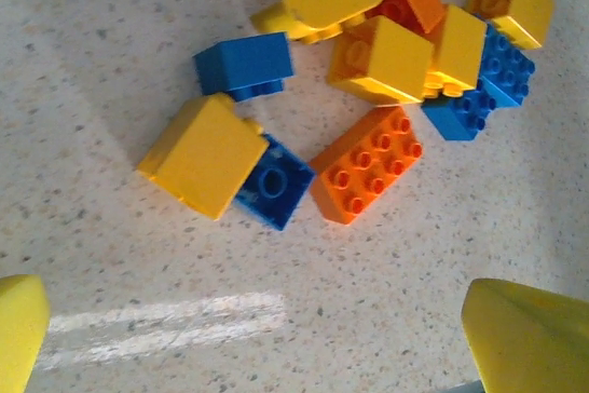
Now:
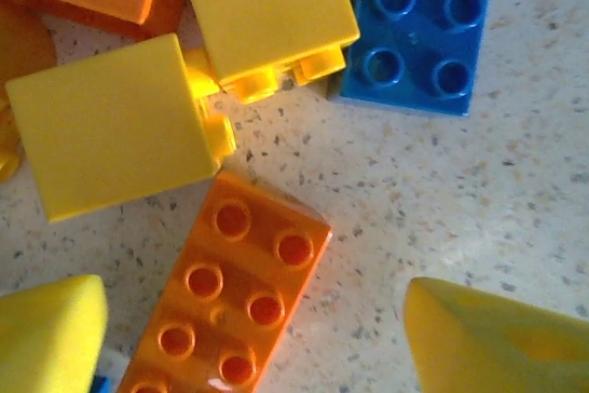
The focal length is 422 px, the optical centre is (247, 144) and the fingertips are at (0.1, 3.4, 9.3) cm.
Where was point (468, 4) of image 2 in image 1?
[491, 103]
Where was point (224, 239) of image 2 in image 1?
[399, 131]
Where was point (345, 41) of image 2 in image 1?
[470, 87]
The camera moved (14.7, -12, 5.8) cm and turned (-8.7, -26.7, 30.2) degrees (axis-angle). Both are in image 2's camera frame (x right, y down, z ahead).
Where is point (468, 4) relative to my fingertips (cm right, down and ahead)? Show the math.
Match in image 1: (491, 103)
Lens distortion: small
Without the rotation = (491, 103) rotated by (8.7, 26.7, -30.2) degrees = (783, -268)
Shift in x = 783 - 468 = 315 px
Pixels from centre = 783 - 247 = 536 px
Depth = (focal length * move right - pixels from centre * move ahead) / shift = (422 * 14.7 - 536 * 5.8) / 315 = (6203.4 - 3108.8) / 315 = 3094.6 / 315 = 9.8 cm
Right of the camera = (x - centre x) * depth / focal length = (468 - 247) * 9.8 / 422 = 5.1 cm
Down from the camera = (y - centre y) * depth / focal length = (4 - 144) * 9.8 / 422 = -3.3 cm
From the fingertips = (right, down, depth) - fingertips = (5.1, -3.3, 9.8) - (0.1, 3.4, 9.3) = (5.0, -6.7, 0.5) cm
Between the fingers? no
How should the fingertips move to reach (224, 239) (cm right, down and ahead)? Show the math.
Match in image 1: (399, 131)
Lens distortion: small
Without the rotation = (399, 131) rotated by (8.7, 26.7, -30.2) degrees = (628, -118)
Shift in x = 628 - 224 = 404 px
Pixels from centre = 628 - 247 = 381 px
Depth = (focal length * move right - pixels from centre * move ahead) / shift = (422 * 14.7 - 381 * 5.8) / 404 = (6203.4 - 2209.8) / 404 = 3993.6 / 404 = 9.9 cm
Right of the camera = (x - centre x) * depth / focal length = (224 - 247) * 9.9 / 422 = -0.5 cm
Down from the camera = (y - centre y) * depth / focal length = (239 - 144) * 9.9 / 422 = 2.2 cm
From the fingertips = (right, down, depth) - fingertips = (-0.5, 2.2, 9.9) - (0.1, 3.4, 9.3) = (-0.6, -1.2, 0.6) cm
Between the fingers? maybe
